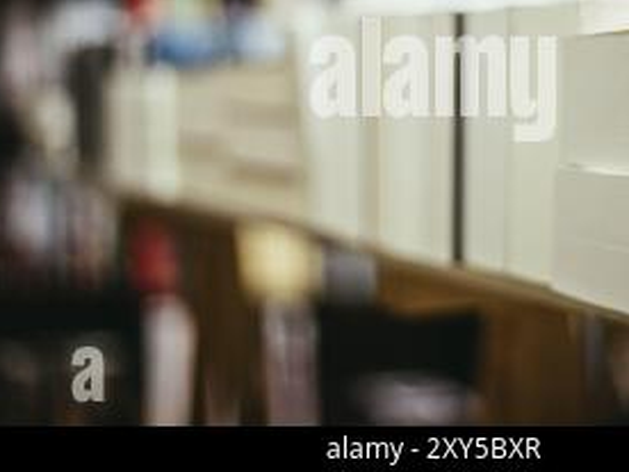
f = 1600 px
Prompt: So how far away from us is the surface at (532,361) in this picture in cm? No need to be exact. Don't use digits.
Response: One hundred thirty-four centimetres.

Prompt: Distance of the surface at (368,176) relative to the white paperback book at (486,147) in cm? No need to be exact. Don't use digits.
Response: Eighteen centimetres.

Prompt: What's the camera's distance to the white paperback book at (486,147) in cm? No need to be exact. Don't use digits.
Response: One hundred twenty-one centimetres.

